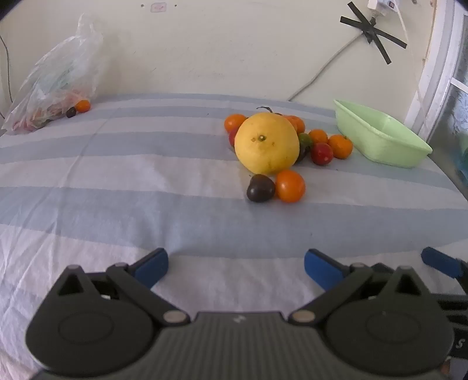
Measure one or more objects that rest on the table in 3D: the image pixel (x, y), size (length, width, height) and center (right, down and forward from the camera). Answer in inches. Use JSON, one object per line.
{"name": "dark green tomato", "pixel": [261, 188], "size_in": [0.9, 0.8, 0.8], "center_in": [1.0, 0.1, 8.0]}

